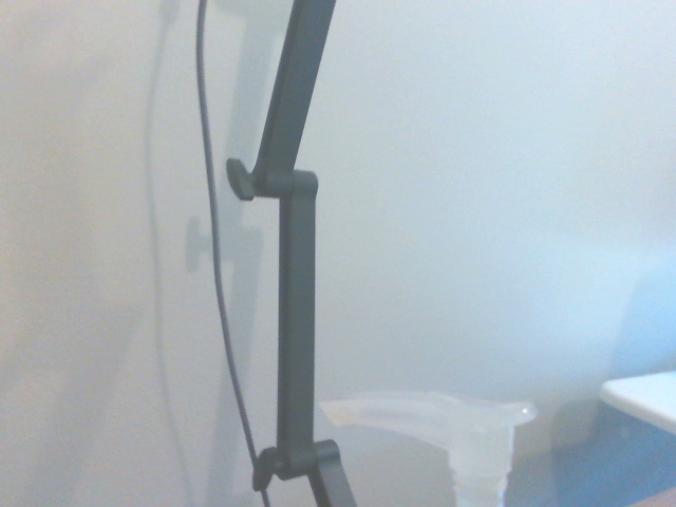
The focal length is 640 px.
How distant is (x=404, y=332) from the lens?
0.796 meters

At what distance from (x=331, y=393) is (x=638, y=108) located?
61.8 centimetres

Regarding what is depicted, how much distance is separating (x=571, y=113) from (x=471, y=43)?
0.715 feet

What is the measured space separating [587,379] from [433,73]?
63.6 centimetres

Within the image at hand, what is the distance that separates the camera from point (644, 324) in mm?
1135

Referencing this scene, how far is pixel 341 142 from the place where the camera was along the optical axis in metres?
0.664

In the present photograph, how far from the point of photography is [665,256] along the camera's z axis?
43.81 inches

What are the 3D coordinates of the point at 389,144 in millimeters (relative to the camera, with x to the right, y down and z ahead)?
(60, -129, 701)

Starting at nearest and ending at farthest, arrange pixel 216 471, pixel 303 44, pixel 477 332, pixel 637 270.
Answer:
pixel 303 44
pixel 216 471
pixel 477 332
pixel 637 270

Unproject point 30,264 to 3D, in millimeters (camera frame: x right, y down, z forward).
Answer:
(-246, 2, 521)

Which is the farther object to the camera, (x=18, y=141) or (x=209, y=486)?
(x=209, y=486)

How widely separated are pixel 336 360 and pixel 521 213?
0.329m

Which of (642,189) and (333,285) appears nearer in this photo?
(333,285)

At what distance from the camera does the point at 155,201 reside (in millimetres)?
562

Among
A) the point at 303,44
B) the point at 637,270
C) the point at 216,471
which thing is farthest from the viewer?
the point at 637,270

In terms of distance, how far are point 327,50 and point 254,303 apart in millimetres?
262

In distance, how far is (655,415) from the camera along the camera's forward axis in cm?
86.6

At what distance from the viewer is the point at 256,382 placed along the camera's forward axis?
2.229 feet

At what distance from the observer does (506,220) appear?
0.849 metres

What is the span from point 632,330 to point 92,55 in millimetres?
975

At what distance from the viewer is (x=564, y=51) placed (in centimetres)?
81.6

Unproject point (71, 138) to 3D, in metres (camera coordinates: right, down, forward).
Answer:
(-0.209, -0.098, 0.512)

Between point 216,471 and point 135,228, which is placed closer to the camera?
point 135,228
